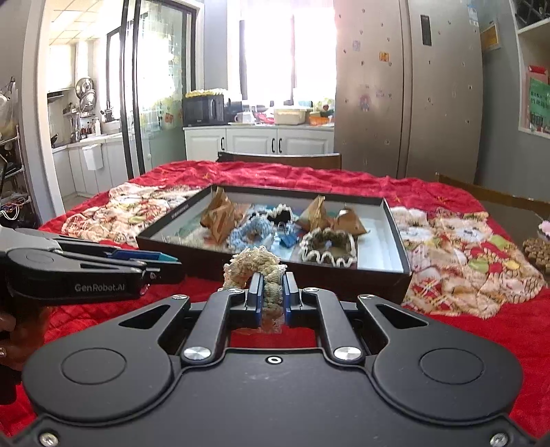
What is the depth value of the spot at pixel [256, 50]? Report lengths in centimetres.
212.5 cm
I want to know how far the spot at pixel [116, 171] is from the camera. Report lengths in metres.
2.383 m
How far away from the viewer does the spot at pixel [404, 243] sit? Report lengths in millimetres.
339 mm
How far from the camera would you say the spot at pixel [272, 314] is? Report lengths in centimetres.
13.2 cm
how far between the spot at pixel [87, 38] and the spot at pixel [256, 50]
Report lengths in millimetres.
2828 mm
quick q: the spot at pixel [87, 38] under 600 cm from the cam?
Yep
